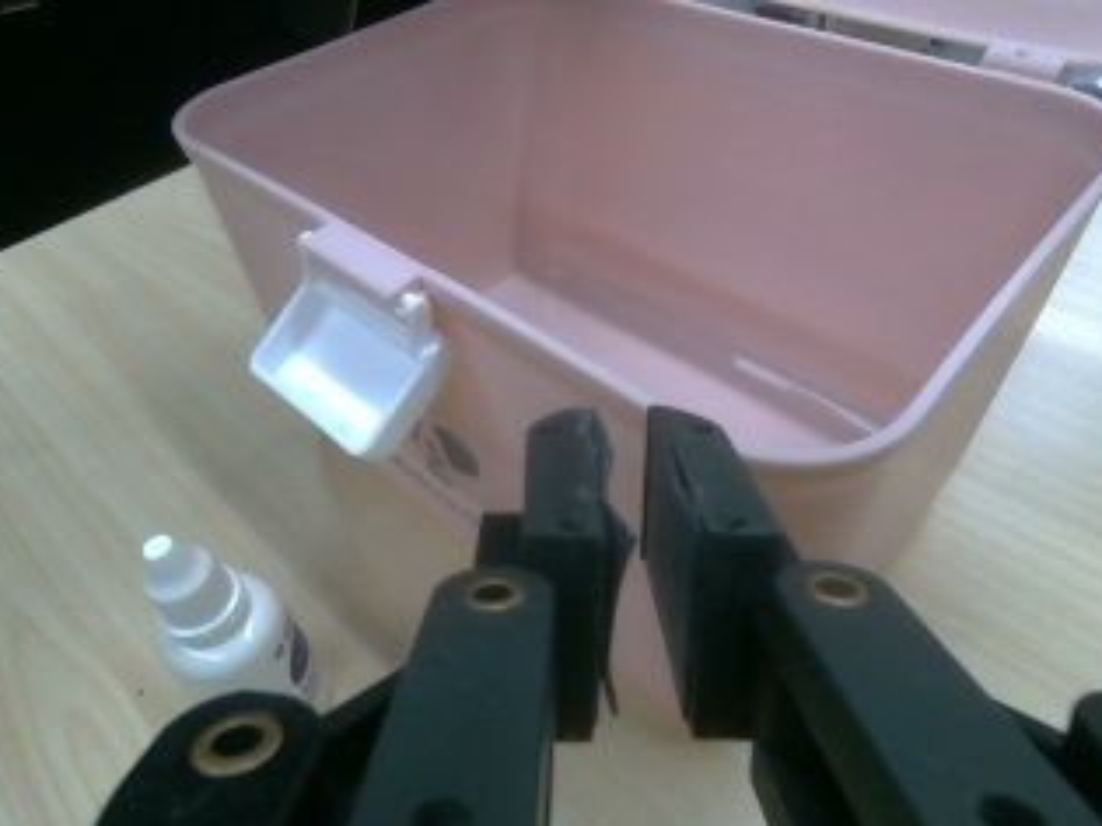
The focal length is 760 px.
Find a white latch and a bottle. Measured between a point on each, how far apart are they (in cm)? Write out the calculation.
White latch: at (351, 358), depth: about 17.0 cm
Bottle: at (236, 645), depth: about 18.1 cm
Gap across the image: about 7.4 cm
Depth gap = 18.1 - 17.0 = 1.1 cm
Straight-line distance = sqrt(gap across the image^2 + depth gap^2) = sqrt(7.4^2 + 1.1^2) = 7.5 cm
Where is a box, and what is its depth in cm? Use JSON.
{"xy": [617, 204], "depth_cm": 32.8}
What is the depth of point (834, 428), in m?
0.29
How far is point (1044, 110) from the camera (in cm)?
19.8
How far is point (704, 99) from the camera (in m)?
0.27
